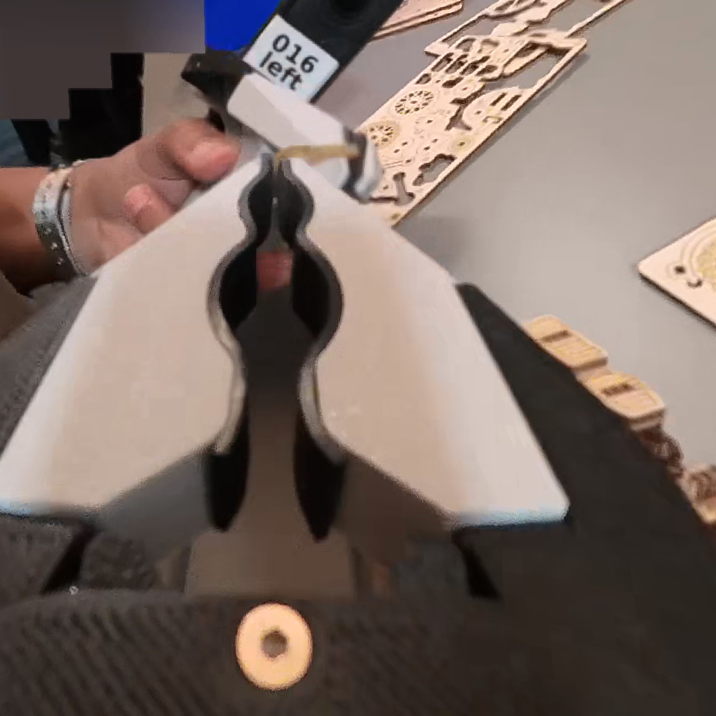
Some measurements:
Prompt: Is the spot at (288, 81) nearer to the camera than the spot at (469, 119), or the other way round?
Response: The spot at (288, 81).

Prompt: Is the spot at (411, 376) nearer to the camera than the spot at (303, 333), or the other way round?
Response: The spot at (411, 376).

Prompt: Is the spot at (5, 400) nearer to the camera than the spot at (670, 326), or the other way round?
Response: The spot at (5, 400).

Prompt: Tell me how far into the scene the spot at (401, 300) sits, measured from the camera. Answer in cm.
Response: Roughly 9.3 cm.

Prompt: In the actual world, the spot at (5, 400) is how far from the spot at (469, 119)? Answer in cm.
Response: Roughly 31.1 cm.

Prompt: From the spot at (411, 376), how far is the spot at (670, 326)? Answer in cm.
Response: Roughly 16.9 cm.

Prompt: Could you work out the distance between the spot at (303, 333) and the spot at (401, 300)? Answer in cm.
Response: Roughly 19.0 cm.

